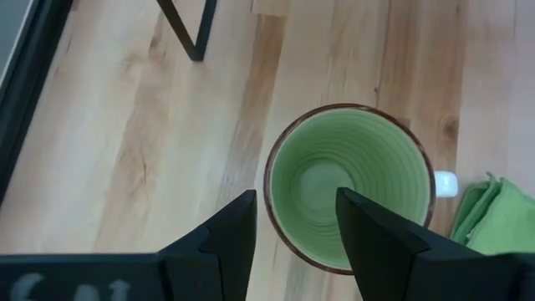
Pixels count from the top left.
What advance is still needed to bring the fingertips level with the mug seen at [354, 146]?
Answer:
0.094m
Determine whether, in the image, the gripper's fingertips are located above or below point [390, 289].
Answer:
above
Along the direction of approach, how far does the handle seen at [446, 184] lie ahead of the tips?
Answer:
0.114m
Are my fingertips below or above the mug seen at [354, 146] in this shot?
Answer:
below
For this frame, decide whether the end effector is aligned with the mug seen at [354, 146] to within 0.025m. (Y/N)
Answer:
N
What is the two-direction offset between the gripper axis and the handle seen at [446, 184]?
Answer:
0.142m to the right and 0.049m down
